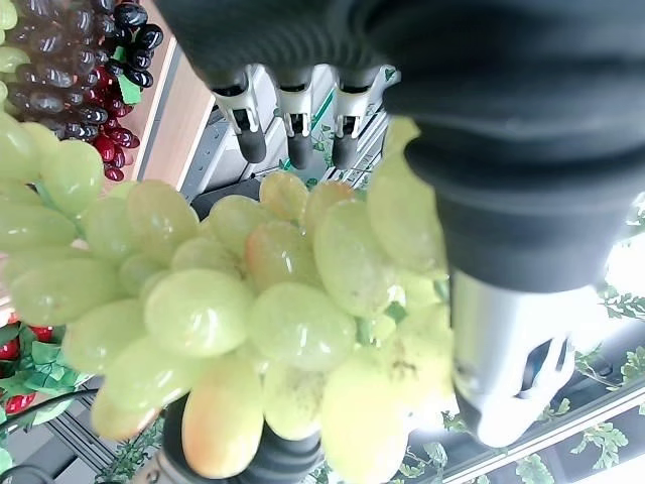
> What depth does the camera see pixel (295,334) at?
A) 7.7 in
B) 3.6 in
B)
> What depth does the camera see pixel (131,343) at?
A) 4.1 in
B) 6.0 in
A)
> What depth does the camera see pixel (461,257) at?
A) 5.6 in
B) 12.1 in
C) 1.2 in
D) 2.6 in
D)
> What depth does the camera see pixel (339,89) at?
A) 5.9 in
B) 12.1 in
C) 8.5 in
A)
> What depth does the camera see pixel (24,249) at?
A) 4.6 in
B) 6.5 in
A)
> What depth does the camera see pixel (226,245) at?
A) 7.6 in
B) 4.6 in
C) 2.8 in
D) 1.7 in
B)
